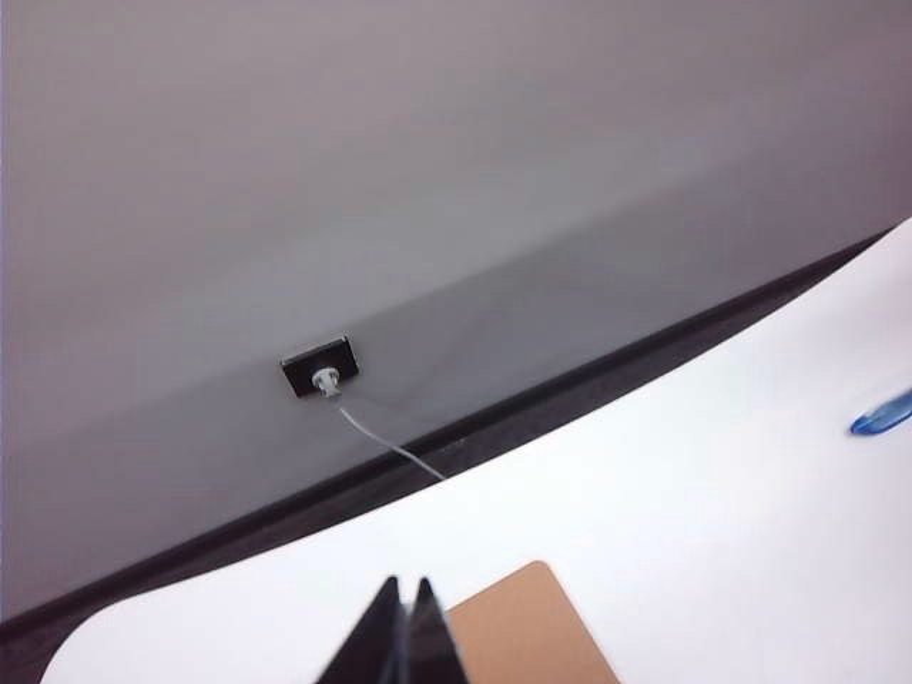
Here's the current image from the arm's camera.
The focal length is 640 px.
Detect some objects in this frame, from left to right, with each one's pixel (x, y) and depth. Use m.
black wall outlet: [299, 368]; 0.821 m
white power plug: [327, 379]; 0.845 m
brown cardboard piece: [523, 627]; 0.352 m

